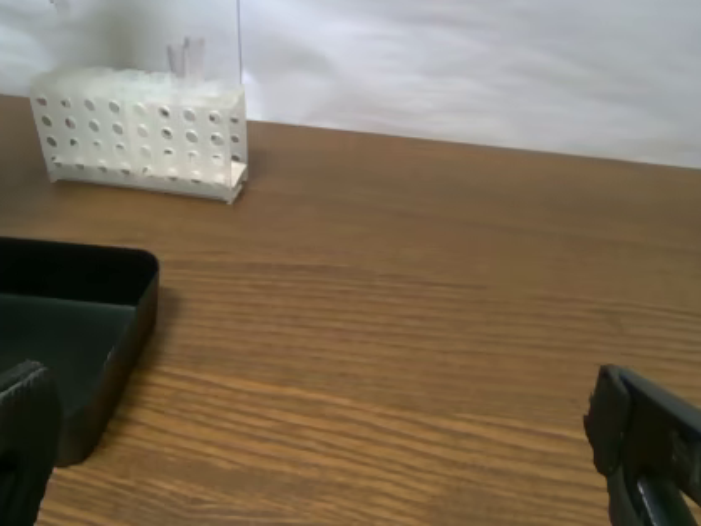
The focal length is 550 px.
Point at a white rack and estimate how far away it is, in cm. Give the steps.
Position in the image: (145, 131)
Edges: (34, 117), (247, 144)
Apparent size = sqrt((247 - 34)^2 + (144 - 117)^2) = 215 px
Physical size ≈ 19.2 cm
Distance = focal length * physical size / apparent size = 550 * 19.2 / 215 = 49.1 cm
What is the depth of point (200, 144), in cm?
47.1
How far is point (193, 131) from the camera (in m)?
0.465
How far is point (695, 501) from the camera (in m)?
0.071
